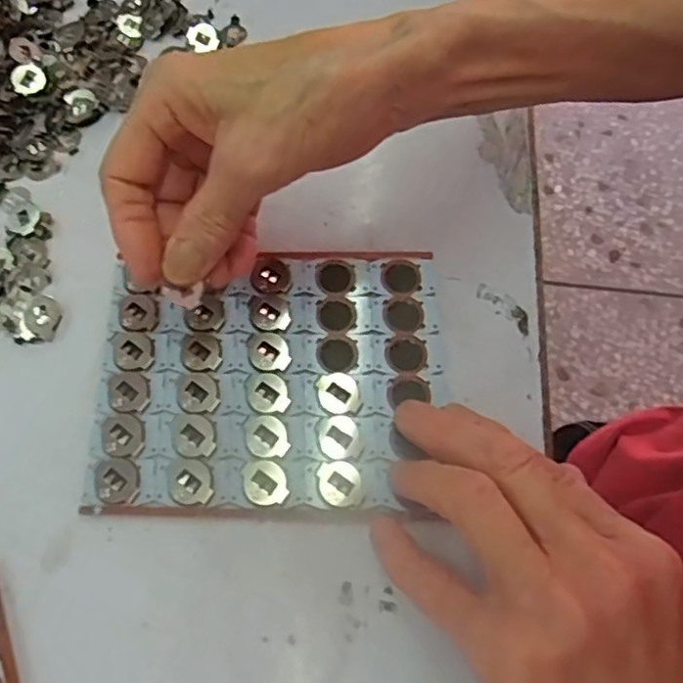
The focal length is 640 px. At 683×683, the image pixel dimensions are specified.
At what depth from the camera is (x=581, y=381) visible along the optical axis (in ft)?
3.71

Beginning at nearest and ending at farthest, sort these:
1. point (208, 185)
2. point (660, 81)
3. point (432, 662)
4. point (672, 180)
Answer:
point (208, 185) → point (432, 662) → point (660, 81) → point (672, 180)

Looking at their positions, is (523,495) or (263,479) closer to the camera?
(523,495)

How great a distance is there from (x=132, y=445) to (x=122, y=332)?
50 millimetres

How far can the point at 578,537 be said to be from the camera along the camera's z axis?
0.743 feet

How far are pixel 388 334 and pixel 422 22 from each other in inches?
5.16

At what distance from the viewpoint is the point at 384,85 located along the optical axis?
21.1 centimetres

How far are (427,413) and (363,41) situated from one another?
0.15 m

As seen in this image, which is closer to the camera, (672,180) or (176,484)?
(176,484)

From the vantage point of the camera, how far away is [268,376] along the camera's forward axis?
0.28 meters

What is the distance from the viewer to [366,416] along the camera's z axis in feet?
0.90

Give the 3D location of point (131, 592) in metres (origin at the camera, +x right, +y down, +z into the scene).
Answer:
(-0.081, 0.093, 0.251)

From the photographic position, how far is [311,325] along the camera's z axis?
0.941 feet

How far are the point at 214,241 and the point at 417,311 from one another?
104 mm

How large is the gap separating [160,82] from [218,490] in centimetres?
15.9

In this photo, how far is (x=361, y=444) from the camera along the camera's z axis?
0.886 ft

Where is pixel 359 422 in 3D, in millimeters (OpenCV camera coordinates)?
(6, 32, 273)

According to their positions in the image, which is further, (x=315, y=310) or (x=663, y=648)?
(x=315, y=310)

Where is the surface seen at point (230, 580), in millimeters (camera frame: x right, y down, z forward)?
(-43, 89, 255)

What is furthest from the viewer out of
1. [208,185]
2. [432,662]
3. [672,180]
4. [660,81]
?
[672,180]

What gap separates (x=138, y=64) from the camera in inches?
13.17

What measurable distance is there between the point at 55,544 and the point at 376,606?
0.13 m

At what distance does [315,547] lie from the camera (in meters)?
0.26
